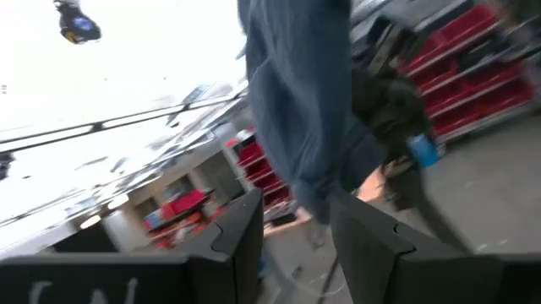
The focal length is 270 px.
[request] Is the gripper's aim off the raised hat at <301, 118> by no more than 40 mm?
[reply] yes
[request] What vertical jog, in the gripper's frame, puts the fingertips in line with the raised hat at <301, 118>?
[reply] up 22 mm
